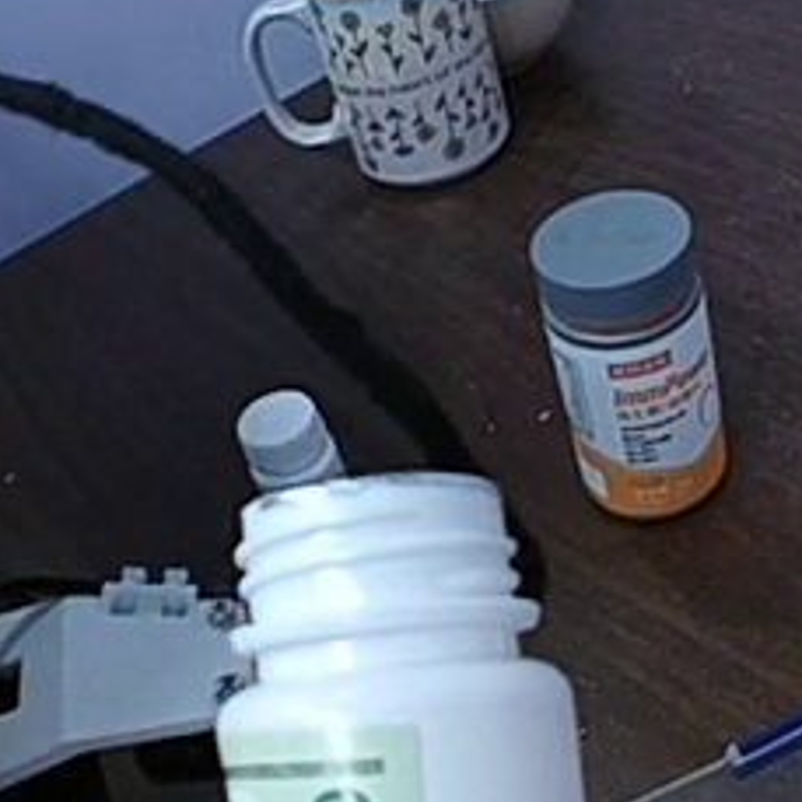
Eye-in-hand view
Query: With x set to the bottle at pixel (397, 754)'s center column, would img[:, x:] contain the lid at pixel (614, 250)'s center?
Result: yes
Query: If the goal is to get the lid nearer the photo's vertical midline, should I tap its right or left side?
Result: right
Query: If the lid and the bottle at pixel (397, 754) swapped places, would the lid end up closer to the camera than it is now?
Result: yes
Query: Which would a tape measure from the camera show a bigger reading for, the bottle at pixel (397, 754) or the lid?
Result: the lid
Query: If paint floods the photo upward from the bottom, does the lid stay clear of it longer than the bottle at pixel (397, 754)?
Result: yes
